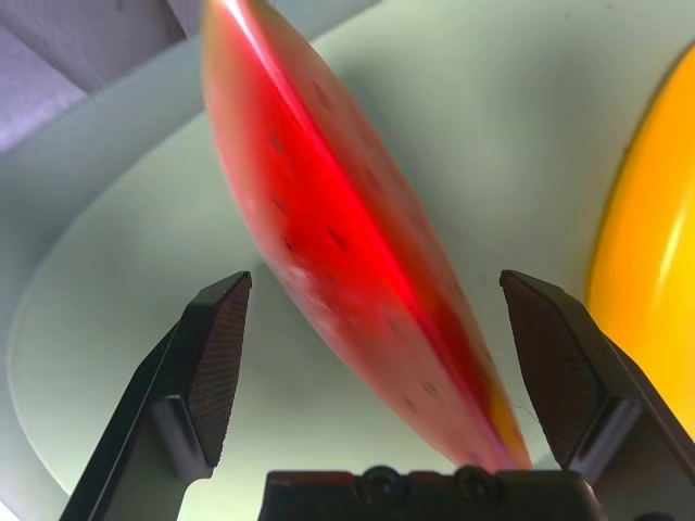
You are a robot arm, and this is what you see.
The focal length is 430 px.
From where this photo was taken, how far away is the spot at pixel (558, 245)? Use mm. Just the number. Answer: 163
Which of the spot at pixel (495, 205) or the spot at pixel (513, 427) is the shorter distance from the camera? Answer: spot at pixel (513, 427)
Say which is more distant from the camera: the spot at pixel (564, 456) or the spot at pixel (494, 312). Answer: spot at pixel (494, 312)
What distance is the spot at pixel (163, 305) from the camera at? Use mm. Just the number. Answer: 144
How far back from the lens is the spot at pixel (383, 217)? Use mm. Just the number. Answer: 91
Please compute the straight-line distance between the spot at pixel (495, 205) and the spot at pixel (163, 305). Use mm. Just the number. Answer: 122
